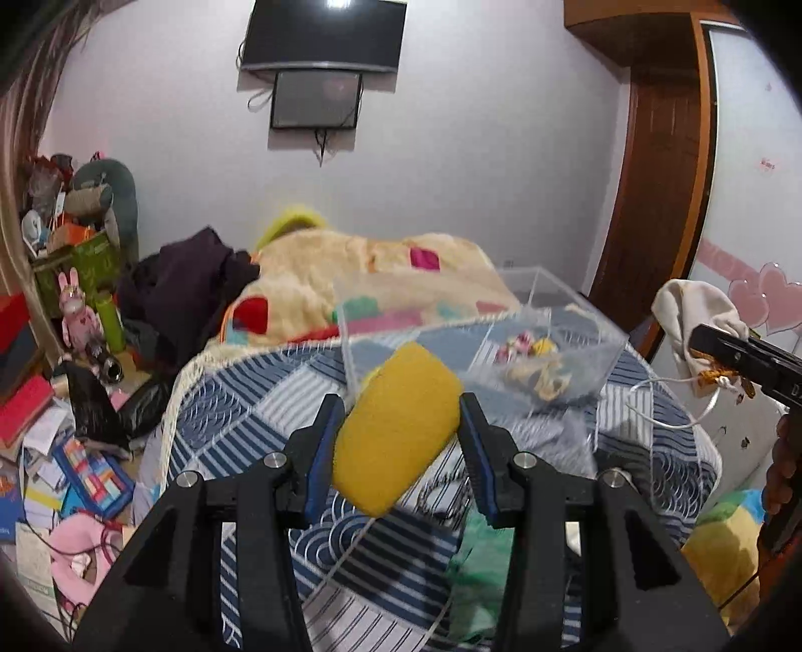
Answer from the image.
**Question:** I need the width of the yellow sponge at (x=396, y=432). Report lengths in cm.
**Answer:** 3.5 cm.

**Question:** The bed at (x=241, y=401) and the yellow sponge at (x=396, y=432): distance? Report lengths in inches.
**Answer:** 8.9 in.

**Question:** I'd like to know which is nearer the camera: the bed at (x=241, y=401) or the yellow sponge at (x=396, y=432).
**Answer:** The yellow sponge.

